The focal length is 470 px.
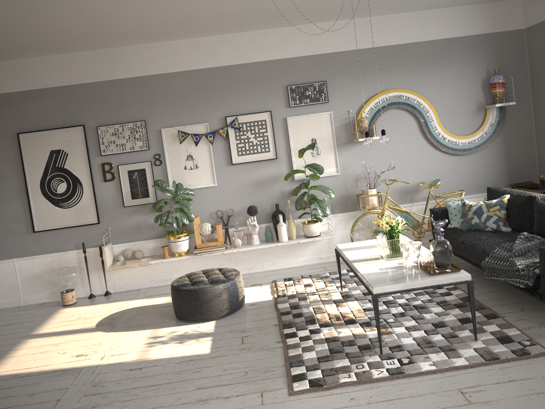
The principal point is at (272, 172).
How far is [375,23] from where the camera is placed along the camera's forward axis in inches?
232

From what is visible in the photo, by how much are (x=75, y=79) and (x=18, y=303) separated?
9.45ft

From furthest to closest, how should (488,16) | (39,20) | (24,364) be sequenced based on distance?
(488,16), (39,20), (24,364)

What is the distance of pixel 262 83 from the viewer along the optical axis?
587 cm

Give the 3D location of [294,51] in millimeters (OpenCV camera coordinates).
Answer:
(269, -1507, 5874)

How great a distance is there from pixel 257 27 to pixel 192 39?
2.67ft

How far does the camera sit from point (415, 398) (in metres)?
2.80

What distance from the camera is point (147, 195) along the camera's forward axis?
586 centimetres

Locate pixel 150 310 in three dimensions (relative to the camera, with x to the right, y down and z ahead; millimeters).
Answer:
(-1307, 1480, 5037)

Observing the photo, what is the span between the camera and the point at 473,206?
501 cm

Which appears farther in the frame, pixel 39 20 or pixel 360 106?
pixel 360 106

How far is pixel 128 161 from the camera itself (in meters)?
5.85

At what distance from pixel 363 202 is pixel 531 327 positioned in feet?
8.47

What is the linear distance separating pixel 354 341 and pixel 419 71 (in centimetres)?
370

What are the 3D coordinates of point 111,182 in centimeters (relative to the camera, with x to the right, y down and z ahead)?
(-200, 13, 586)

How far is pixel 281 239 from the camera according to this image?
18.7 ft

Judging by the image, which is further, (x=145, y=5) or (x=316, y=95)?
(x=316, y=95)

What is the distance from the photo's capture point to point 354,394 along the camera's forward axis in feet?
9.64

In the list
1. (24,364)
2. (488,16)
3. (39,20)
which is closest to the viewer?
(24,364)

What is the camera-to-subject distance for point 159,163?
587cm

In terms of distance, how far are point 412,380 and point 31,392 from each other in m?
2.76

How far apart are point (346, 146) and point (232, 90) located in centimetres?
159

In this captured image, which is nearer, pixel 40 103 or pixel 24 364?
pixel 24 364
